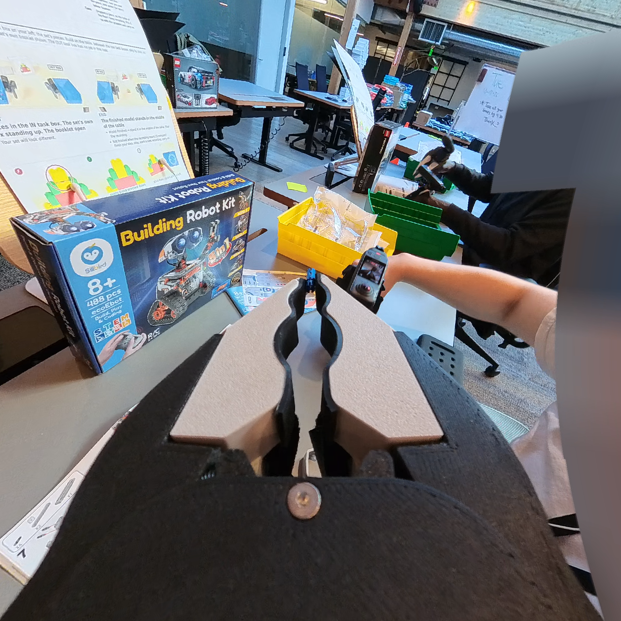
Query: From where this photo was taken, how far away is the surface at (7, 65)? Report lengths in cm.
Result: 29.3 centimeters
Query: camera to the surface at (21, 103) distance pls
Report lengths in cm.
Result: 30.7 centimeters
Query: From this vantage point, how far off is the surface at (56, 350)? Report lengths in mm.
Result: 437 millimeters
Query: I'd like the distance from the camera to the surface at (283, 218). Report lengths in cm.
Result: 71.1 centimeters
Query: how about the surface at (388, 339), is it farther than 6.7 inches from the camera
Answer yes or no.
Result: no
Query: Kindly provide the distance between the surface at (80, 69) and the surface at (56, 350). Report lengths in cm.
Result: 39.0 centimeters
